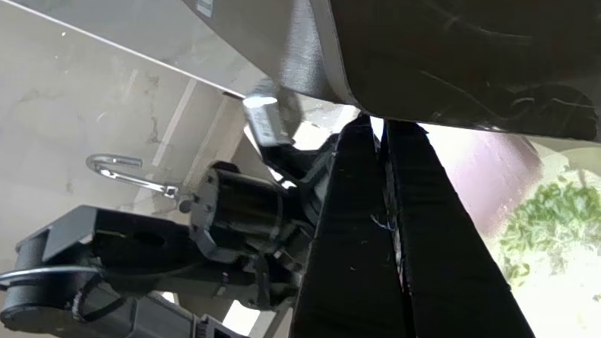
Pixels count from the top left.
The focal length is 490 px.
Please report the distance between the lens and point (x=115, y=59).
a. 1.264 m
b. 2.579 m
a. 1.264 m
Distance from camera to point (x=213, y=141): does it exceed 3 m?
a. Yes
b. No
b. No
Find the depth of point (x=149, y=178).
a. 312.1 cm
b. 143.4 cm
b. 143.4 cm
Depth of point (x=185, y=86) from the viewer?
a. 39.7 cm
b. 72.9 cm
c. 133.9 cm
c. 133.9 cm
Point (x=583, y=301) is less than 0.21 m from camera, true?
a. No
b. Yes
a. No
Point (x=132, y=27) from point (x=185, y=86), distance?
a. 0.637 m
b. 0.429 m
a. 0.637 m
